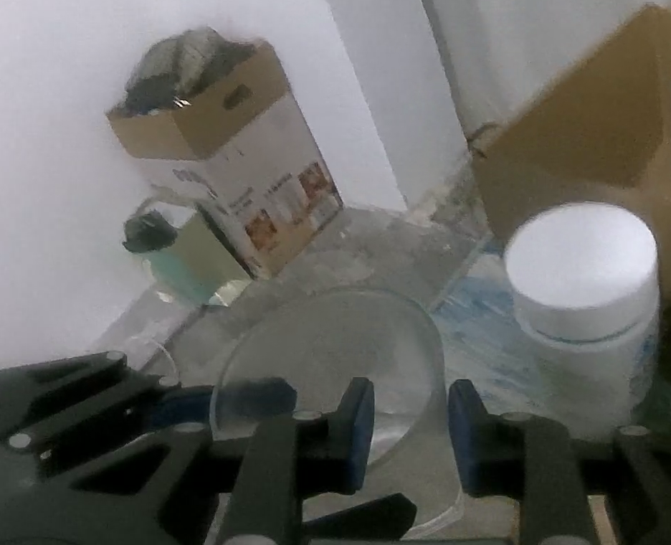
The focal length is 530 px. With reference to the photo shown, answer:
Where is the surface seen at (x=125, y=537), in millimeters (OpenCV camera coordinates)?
(-28, 34, 59)

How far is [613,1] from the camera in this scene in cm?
87.3

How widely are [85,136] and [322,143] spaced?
0.655 m

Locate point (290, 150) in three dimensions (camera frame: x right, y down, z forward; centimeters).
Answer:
(-11.0, -29.0, 124.7)

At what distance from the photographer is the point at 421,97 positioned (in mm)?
1200

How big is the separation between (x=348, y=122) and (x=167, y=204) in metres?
0.502

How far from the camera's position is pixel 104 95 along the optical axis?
1295mm

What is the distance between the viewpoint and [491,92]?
126.3 cm

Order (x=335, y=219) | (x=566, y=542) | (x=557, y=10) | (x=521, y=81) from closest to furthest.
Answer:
(x=566, y=542), (x=557, y=10), (x=521, y=81), (x=335, y=219)

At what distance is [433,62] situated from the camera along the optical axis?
1.196 meters

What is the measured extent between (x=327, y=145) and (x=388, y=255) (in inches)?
12.64

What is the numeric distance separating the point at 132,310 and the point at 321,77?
0.833 meters

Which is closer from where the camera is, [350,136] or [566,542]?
[566,542]

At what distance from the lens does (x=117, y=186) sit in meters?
1.387

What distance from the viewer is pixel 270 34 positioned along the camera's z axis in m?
1.119

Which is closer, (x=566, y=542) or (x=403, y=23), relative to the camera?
(x=566, y=542)

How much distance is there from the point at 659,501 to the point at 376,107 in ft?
3.713

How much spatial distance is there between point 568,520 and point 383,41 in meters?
1.157

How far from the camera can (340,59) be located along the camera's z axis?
1.051 meters

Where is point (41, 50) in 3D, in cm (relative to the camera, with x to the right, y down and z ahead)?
(-79.1, -56.8, 114.7)

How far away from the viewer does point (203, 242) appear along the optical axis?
121.9 cm

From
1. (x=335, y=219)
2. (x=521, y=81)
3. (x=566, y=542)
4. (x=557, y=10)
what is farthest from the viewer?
(x=335, y=219)

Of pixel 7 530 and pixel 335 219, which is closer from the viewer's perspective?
pixel 7 530
